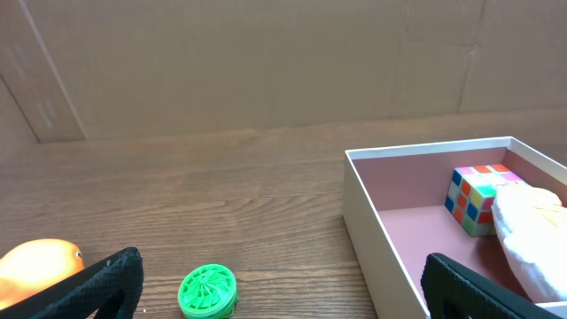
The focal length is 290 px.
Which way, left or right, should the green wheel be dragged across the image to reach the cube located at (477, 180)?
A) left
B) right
B
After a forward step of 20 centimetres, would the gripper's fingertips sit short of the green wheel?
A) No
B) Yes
A
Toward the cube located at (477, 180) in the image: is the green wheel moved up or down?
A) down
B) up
B
